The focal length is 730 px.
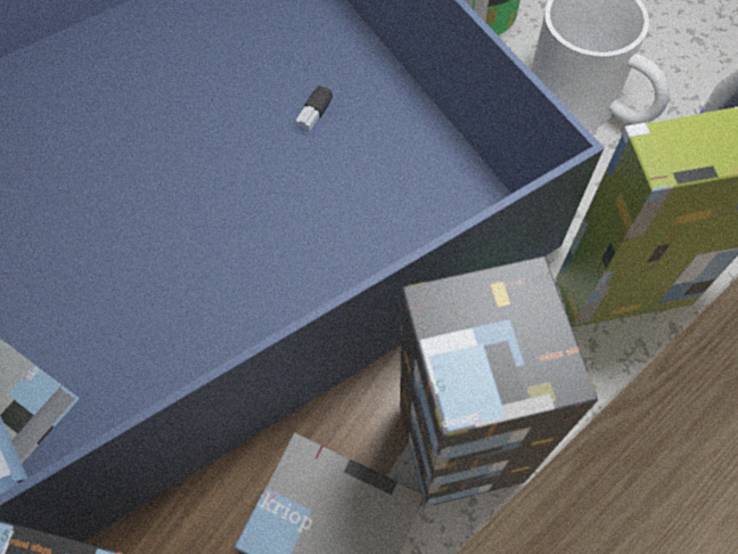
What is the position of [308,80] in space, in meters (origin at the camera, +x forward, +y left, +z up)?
(0.596, 0.050, 0.160)

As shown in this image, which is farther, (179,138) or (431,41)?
(179,138)

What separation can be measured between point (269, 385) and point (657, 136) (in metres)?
0.245

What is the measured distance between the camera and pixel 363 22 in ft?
2.041

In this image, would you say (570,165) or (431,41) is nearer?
(570,165)

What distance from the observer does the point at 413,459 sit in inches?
17.90

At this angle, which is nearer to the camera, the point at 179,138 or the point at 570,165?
the point at 570,165

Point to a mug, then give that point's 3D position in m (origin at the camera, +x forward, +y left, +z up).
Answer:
[592, 72], at (0.506, -0.156, 0.143)

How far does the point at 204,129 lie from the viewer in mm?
578

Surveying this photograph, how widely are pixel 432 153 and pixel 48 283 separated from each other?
29.7cm

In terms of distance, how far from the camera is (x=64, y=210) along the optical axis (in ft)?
1.802

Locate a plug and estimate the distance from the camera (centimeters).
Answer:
[314,107], 56.7 centimeters

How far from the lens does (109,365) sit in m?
0.495

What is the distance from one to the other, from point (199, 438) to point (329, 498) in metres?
0.083

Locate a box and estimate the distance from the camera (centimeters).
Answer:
(488,379), 29.3 centimeters

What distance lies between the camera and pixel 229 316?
50.7cm

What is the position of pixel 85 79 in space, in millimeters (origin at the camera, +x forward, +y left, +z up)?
(604, 232, 162)

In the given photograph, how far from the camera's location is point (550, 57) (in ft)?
1.697

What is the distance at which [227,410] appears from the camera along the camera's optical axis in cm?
41.0

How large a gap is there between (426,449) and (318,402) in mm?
136
